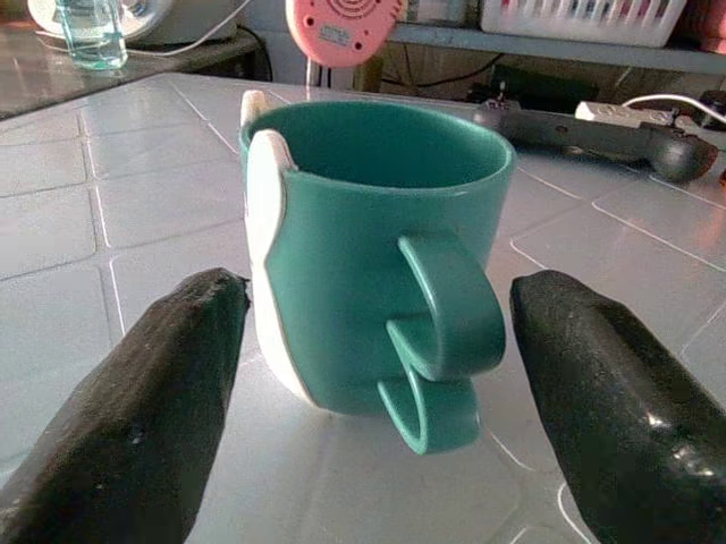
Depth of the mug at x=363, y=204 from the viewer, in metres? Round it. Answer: 0.10 m
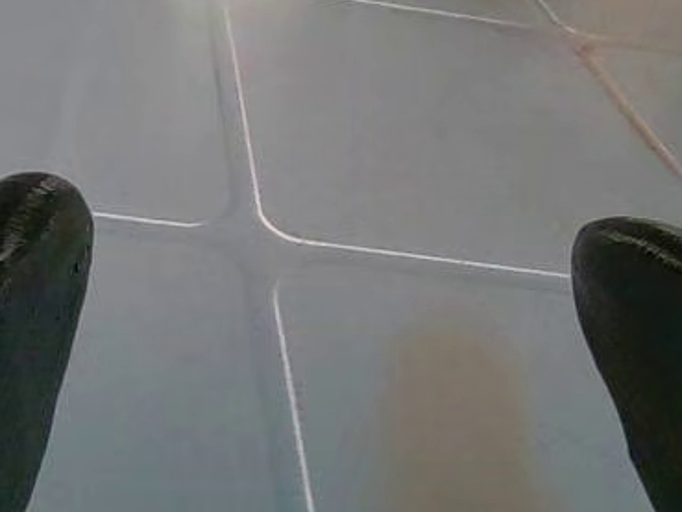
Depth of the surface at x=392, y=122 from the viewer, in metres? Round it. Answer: 0.19 m
